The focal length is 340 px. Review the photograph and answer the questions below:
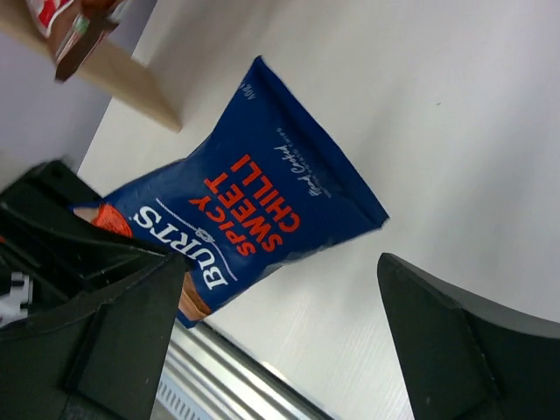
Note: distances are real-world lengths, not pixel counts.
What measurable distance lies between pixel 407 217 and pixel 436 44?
9.33 inches

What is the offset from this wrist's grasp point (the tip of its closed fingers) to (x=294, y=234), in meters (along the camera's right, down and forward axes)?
(0.008, -0.007, 0.060)

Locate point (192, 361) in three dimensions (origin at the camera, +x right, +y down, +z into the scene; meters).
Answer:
(-0.137, 0.225, 0.517)

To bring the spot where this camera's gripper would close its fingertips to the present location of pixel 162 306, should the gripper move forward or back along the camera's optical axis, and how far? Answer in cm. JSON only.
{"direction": "back", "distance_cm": 2.7}

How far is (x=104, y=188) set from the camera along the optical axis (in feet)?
2.290

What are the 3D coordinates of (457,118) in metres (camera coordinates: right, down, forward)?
(0.214, -0.117, 0.419)

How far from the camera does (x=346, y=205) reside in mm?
195

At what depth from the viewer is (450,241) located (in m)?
0.395

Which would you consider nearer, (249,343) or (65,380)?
(65,380)

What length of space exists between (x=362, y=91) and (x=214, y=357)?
44.1 centimetres

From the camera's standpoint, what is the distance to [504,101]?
399mm

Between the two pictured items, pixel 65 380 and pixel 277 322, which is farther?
pixel 277 322

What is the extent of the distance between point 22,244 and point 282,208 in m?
0.177

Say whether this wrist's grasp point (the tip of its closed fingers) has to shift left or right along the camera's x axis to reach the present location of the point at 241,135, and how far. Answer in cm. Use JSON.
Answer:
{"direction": "left", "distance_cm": 2.1}

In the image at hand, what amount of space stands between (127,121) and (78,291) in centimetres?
54.7

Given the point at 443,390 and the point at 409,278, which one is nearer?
the point at 443,390

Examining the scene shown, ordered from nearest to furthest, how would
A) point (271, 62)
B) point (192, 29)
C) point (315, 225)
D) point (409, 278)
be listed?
1. point (409, 278)
2. point (315, 225)
3. point (271, 62)
4. point (192, 29)

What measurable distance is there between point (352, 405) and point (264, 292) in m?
0.180

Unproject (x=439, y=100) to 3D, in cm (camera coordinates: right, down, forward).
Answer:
(19.9, -14.5, 43.3)

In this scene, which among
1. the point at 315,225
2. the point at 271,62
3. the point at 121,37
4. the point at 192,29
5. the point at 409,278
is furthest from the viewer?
the point at 121,37

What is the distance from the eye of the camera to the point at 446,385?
0.087m

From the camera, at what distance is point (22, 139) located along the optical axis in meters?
0.682

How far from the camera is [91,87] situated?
0.752 m

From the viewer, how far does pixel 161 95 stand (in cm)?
66.3

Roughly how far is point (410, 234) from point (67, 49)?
461mm

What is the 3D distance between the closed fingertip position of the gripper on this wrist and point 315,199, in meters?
0.058

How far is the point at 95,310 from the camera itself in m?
0.083
